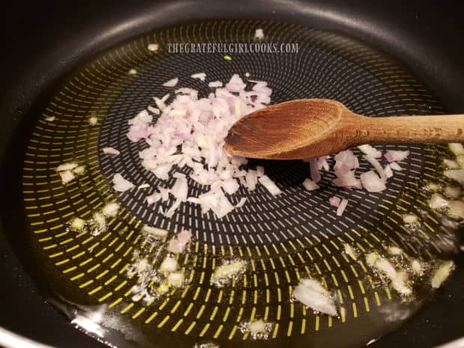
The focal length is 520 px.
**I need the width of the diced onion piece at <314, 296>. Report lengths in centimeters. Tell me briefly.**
The real-world width of the diced onion piece at <314, 296> is close to 1.0 cm.

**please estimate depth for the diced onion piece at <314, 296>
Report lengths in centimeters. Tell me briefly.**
The diced onion piece at <314, 296> lies at roughly 20.9 cm from the camera.

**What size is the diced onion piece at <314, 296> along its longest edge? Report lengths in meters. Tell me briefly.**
At full length, the diced onion piece at <314, 296> measures close to 0.019 m.

